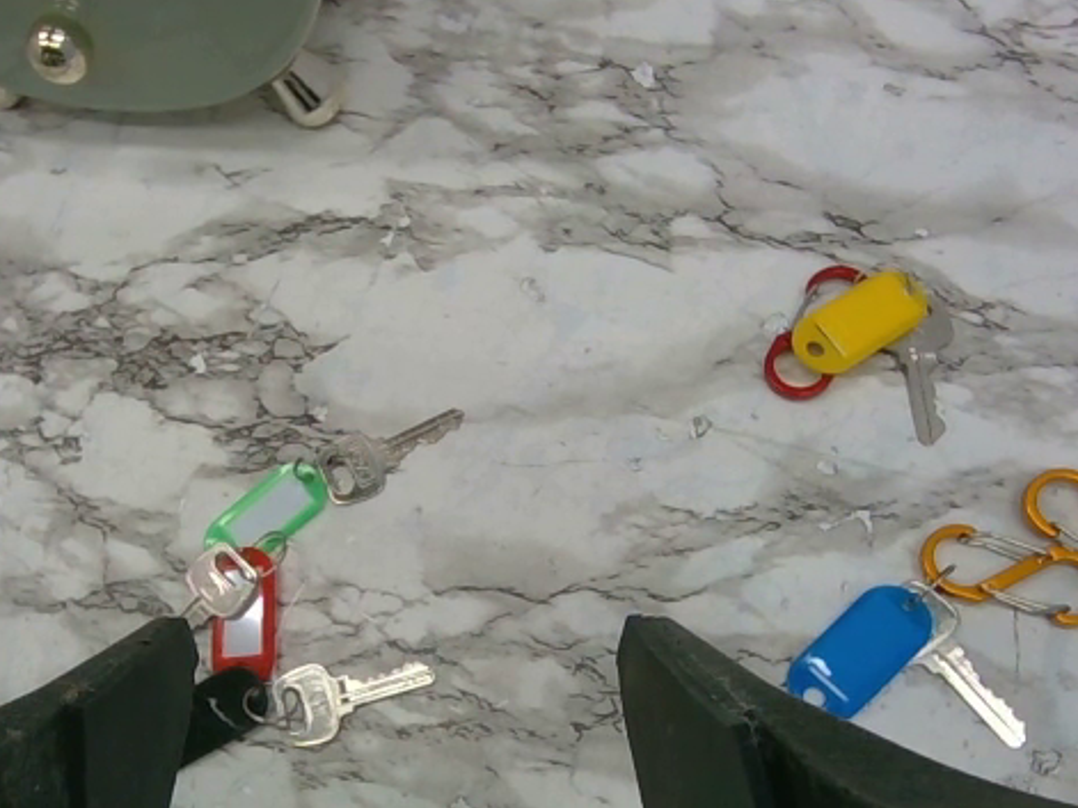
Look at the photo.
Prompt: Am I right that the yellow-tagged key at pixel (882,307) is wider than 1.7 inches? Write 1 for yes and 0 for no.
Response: 0

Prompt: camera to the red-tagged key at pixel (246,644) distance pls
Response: Approximately 11.7 inches.

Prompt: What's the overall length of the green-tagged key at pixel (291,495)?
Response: Approximately 1.5 inches.

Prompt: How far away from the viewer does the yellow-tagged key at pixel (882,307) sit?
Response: Approximately 11.3 inches.

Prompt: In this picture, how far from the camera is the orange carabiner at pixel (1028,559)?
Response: Approximately 10.3 inches.

